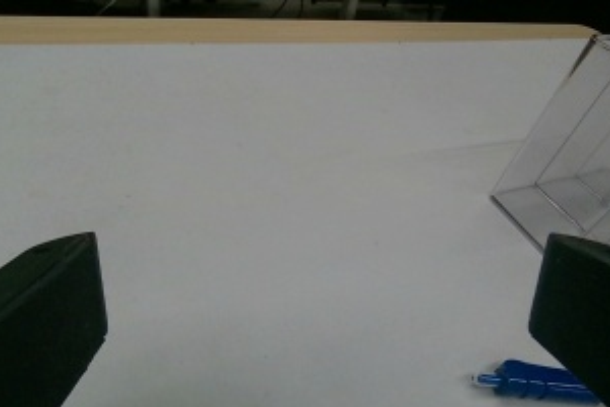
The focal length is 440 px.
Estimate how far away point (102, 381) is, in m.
0.167
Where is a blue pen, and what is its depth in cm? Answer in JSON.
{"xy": [523, 381], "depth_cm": 18.5}
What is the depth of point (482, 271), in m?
0.238
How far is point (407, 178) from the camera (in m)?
0.282
